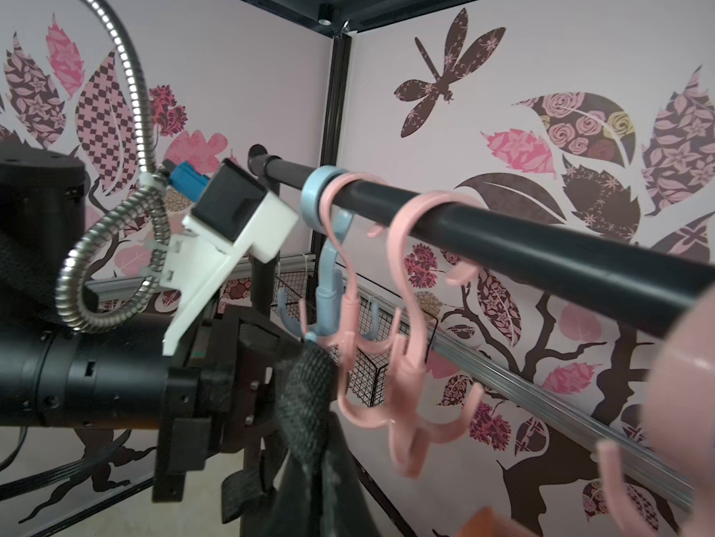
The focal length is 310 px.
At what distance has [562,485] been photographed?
532 mm

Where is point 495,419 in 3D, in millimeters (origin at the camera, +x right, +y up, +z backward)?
(241, -250, -588)

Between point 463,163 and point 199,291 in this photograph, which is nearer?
point 199,291

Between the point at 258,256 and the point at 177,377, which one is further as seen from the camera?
the point at 258,256

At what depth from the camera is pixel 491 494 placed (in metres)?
0.61

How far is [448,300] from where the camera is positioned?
61.3 cm

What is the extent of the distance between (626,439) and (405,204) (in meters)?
0.51

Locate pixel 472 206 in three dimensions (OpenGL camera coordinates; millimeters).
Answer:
(44, 23, -125)

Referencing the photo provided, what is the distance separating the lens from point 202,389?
0.449ft

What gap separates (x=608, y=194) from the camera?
43.4 cm

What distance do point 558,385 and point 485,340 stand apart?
11.2 cm

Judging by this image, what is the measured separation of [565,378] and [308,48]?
0.75 metres

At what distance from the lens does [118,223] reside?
0.13 m

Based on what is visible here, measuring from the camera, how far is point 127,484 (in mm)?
669

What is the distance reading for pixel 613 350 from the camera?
457 mm

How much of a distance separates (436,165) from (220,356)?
53.7 cm

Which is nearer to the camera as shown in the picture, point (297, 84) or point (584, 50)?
point (584, 50)

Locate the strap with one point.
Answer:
(304, 403)
